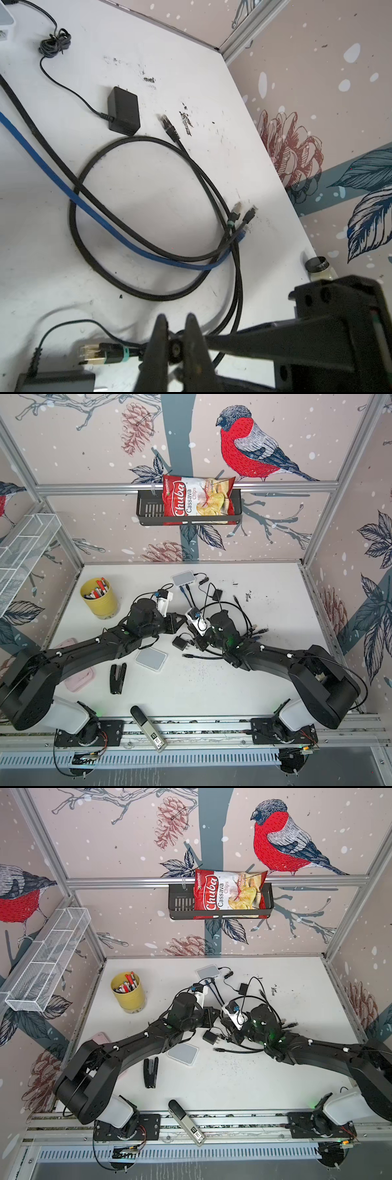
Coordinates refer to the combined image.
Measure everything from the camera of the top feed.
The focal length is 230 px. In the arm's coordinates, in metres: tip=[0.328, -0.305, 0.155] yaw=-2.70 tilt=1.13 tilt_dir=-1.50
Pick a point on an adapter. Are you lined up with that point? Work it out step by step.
Adapter: at (57, 384)
Spot straight below the gripper: (69, 331)
Offset right in the image ≈ -0.009 m
Offset up in the image ≈ -0.030 m
Image right, in the arm's axes = (cos(yaw), sin(yaw)) = (cos(-2.70), sin(-2.70)) = (-0.904, -0.427)
Image up, in the arm's axes = (-sin(yaw), cos(yaw)) = (0.427, -0.904)
Move = offset right · image right + offset up · image up = -0.009 · (-0.904, -0.427) + (-0.030) · (0.427, -0.904) = (-0.005, 0.031) m
Goal = tip + move = (0.328, -0.305) + (-0.005, 0.031) = (0.323, -0.274) m
Length of the move = √((-0.005)² + 0.031²) = 0.031 m
Lined up (within 0.02 m)? 0.031 ≥ 0.02, so no
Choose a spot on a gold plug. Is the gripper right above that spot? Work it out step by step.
Gold plug: at (93, 355)
Spot straight below the gripper: (69, 331)
Offset right in the image ≈ 0.019 m
Offset up in the image ≈ -0.016 m
Image right, in the arm's axes = (cos(yaw), sin(yaw)) = (cos(-2.70), sin(-2.70)) = (-0.904, -0.427)
Image up, in the arm's axes = (-sin(yaw), cos(yaw)) = (0.427, -0.904)
Move = offset right · image right + offset up · image up = 0.019 · (-0.904, -0.427) + (-0.016) · (0.427, -0.904) = (-0.024, 0.006) m
Goal = tip + move = (0.328, -0.305) + (-0.024, 0.006) = (0.304, -0.299) m
Length of the move = √((-0.024)² + 0.006²) = 0.025 m
Lined up (within 0.02 m)? 0.025 ≥ 0.02, so no
